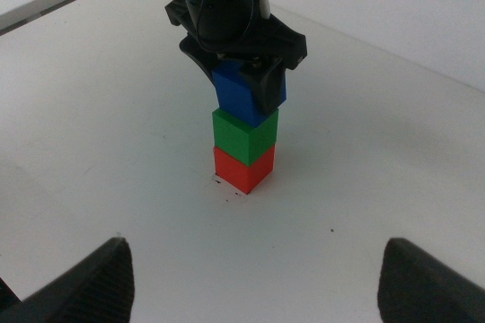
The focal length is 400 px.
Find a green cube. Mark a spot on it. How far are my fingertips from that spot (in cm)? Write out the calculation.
Where the fingertips would meet: at (253, 273), depth ≈ 11.9 cm
Green cube: at (245, 142), depth ≈ 40.4 cm
Forward = object depth − fingertip depth = 40.4 − 11.9 = 28.5 cm
Right of the fingertips ≈ 1.0 cm
Down from the fingertips ≈ -5.3 cm
Total distance = √(forward² + right² + down²) = √(28.5² + 1.0² + (-5.3)²) = 29.0 cm
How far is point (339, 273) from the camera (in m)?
0.408
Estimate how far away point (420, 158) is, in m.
0.515
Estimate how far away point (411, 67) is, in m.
0.641
